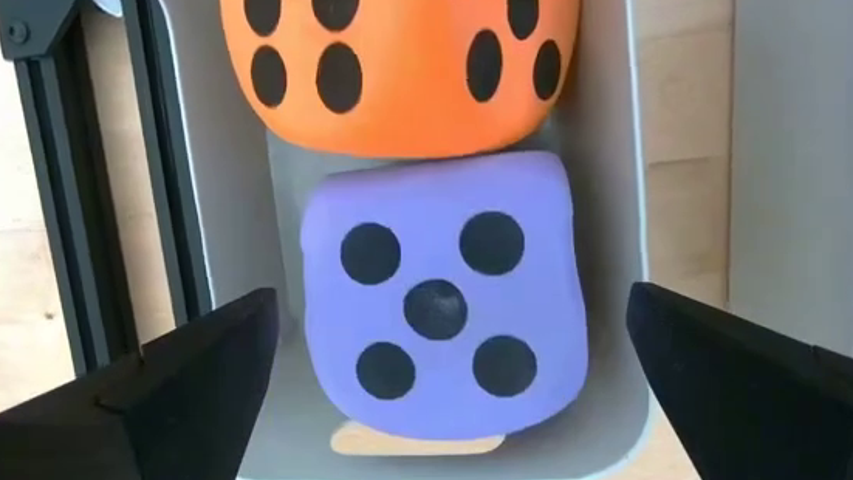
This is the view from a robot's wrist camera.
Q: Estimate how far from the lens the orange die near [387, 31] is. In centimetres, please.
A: 10.9 centimetres
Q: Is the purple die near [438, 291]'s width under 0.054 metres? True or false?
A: False
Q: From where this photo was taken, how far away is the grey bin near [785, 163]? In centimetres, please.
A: 15.2 centimetres
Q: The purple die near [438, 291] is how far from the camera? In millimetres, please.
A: 128 millimetres
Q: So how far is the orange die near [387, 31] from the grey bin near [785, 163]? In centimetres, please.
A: 13.0 centimetres
